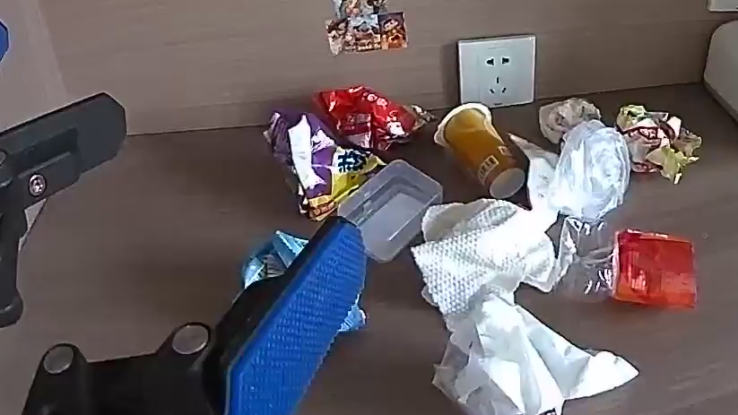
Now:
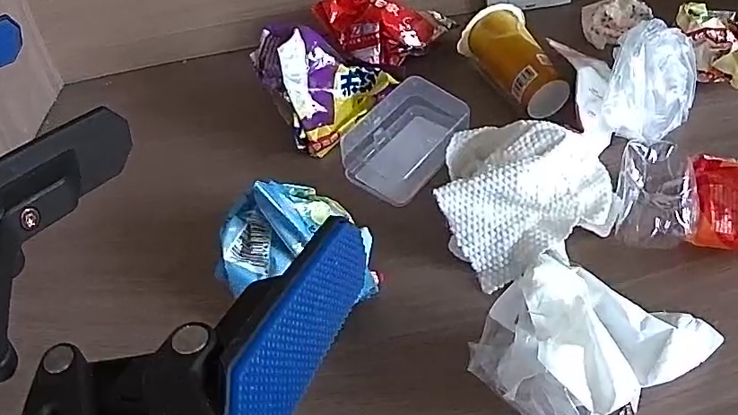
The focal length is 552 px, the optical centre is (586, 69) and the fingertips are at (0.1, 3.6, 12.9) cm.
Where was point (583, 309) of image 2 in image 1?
[519, 336]
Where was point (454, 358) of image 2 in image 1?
[421, 376]
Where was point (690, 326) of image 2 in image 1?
[609, 359]
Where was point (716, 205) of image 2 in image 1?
[632, 268]
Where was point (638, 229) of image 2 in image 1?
[573, 286]
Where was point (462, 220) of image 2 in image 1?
[433, 273]
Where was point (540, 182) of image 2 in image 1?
[495, 246]
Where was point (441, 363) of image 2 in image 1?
[412, 381]
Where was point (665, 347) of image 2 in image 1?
[584, 369]
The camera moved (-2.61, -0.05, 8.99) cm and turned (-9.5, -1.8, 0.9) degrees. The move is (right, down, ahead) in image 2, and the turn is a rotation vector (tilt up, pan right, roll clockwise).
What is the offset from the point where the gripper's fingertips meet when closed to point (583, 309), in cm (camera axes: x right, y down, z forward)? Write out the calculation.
Same point in image 1: (519, 336)
Lens distortion: too large to triangulate
Estimated depth ≈ 23.0 cm
Right of the camera ≈ -0.1 cm
Down from the camera ≈ 10.7 cm
Offset = (right, down, depth) − fingertips = (-0.1, 10.7, 23.0) − (0.1, 3.6, 12.9) = (-0.2, 7.1, 10.1) cm
Between the fingers? no
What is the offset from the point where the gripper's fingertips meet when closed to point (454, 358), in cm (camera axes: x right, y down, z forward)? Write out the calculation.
Same point in image 1: (421, 376)
Lens distortion: too large to triangulate
Estimated depth ≈ 25.9 cm
Right of the camera ≈ -7.1 cm
Down from the camera ≈ 15.4 cm
Offset = (right, down, depth) − fingertips = (-7.1, 15.4, 25.9) − (0.1, 3.6, 12.9) = (-7.2, 11.8, 13.0) cm
Between the fingers? no
